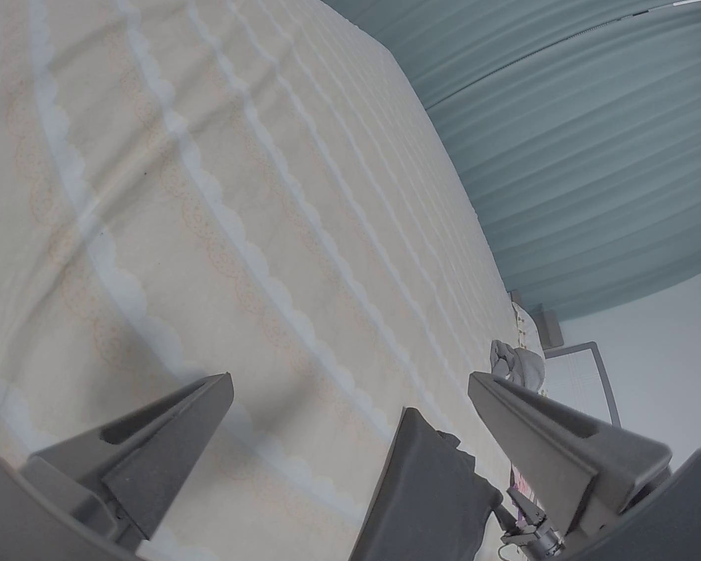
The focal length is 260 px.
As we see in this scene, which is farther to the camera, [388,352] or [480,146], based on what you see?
[480,146]

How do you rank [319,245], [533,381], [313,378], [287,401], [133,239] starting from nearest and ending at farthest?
[133,239], [287,401], [313,378], [319,245], [533,381]

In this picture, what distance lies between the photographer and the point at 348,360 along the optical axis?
210mm

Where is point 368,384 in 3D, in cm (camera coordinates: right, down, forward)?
(1.5, 9.2, 22.1)

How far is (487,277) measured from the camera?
86.2cm

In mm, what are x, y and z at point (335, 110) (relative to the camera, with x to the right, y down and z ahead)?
(-20, -229, 304)

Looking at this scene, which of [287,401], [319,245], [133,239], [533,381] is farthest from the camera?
[533,381]

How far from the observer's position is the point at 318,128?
10.17 inches

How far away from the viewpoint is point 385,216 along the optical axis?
32.8cm

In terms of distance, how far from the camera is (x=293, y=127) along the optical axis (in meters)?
0.23

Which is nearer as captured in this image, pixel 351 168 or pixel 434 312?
pixel 351 168

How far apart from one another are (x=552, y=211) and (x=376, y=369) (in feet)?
5.26

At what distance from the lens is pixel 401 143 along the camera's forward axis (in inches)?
19.55

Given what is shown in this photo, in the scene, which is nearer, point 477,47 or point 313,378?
point 313,378

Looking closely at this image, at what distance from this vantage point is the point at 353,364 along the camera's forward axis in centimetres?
21.3

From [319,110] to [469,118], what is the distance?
4.327 ft

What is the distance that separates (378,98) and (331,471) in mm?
622

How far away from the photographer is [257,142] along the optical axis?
186 mm

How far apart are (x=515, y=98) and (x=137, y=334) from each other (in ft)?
5.42

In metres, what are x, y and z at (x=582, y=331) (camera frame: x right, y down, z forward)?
(1.542, 0.379, 1.351)

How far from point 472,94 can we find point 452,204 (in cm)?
91.8

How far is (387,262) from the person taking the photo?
11.78 inches

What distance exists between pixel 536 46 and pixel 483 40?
0.944ft
